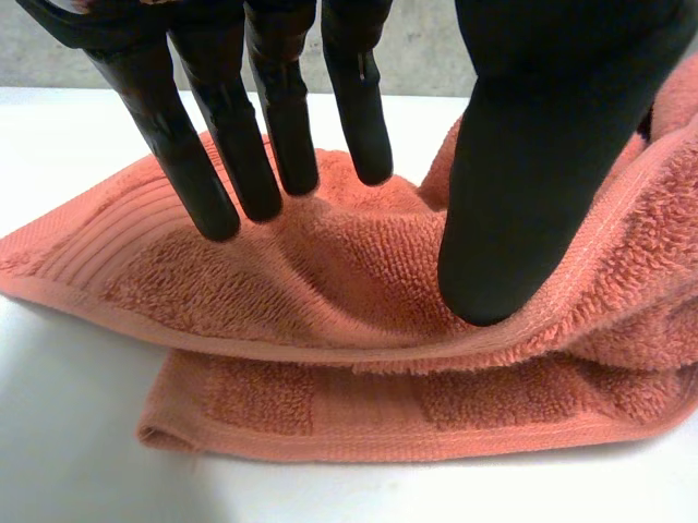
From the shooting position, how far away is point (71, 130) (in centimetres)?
35.1

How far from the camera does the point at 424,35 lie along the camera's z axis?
31.96 inches

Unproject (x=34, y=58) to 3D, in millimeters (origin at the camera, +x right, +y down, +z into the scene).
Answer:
(-398, -261, 535)

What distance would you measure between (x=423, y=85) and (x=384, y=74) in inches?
4.03

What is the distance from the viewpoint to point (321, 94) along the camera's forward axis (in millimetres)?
744

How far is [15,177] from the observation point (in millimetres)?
244

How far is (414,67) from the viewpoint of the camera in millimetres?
832

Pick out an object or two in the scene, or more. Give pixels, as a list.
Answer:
- towel (328, 283)
- tabletop (65, 414)

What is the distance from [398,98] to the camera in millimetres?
782

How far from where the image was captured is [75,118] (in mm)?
390

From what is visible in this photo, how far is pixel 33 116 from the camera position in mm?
384

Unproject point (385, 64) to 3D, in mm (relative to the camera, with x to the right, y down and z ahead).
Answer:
(66, -375, 797)

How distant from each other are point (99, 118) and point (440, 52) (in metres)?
0.67
